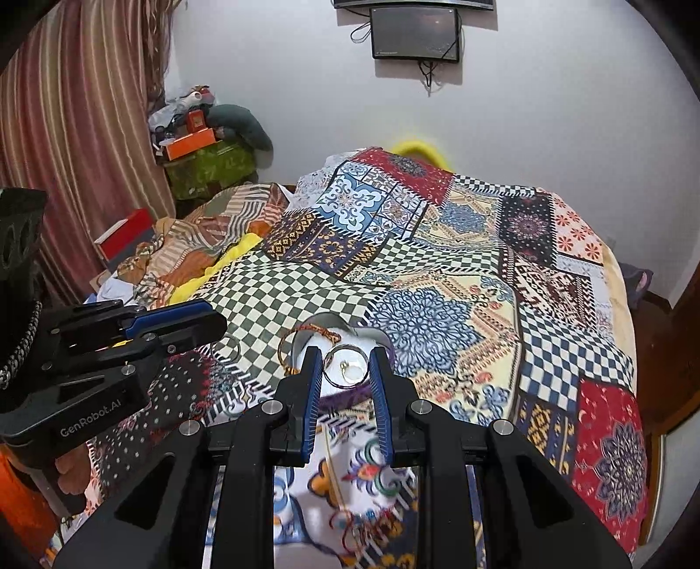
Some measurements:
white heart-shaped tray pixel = <357, 335>
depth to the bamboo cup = no bamboo cup in view
